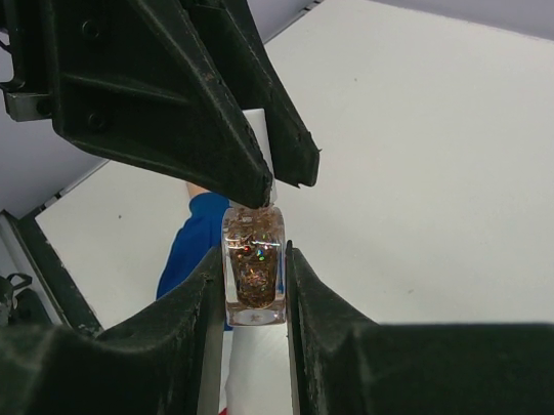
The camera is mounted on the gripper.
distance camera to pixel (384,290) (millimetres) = 417
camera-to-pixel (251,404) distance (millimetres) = 382
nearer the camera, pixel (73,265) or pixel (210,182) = pixel (210,182)
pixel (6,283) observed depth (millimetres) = 418
